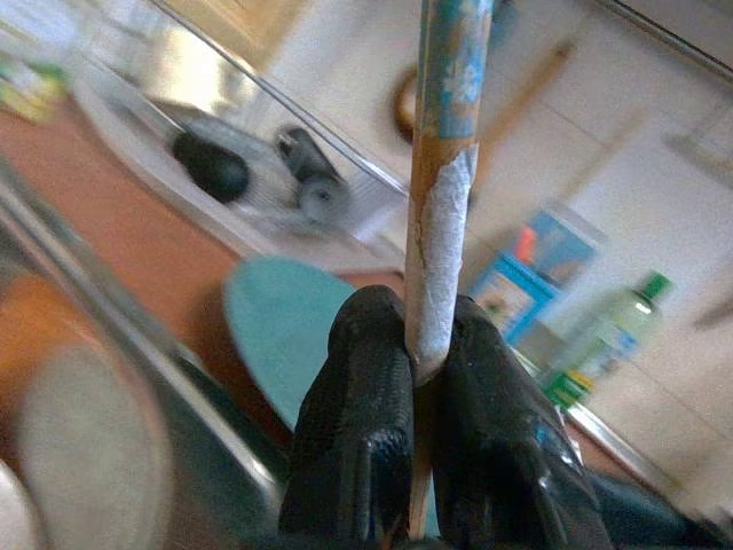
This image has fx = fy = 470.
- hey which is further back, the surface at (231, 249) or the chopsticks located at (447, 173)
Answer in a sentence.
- I think the surface at (231, 249).
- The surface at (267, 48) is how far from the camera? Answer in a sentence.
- The depth is 0.688m.
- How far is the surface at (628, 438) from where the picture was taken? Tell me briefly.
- About 0.683m from the camera.
